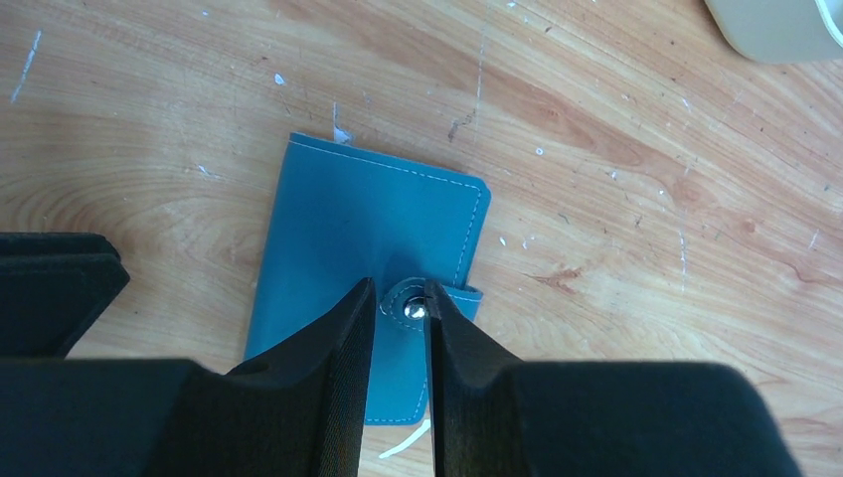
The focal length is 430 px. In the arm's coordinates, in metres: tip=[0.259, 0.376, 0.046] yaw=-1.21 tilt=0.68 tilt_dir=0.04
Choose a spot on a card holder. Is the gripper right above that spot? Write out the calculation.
Card holder: at (379, 214)
Going straight down, the gripper lands at: (394, 282)
Gap right in the picture ≈ -0.005 m
Gap up in the picture ≈ 0.026 m
Picture right, in the arm's axes = (cos(yaw), sin(yaw)) = (cos(-1.21), sin(-1.21)) = (0.353, -0.936)
Picture up, in the arm's axes = (-sin(yaw), cos(yaw)) = (0.936, 0.353)
Move = gap right × picture right + gap up × picture up = -0.005 × (0.353, -0.936) + 0.026 × (0.936, 0.353) = (0.023, 0.014) m
Goal = tip + move = (0.259, 0.376) + (0.023, 0.014) = (0.282, 0.390) m
Distance to move = √(0.023² + 0.014²) = 0.027 m
Lined up (within 0.02 m)? 0.027 ≥ 0.02, so no
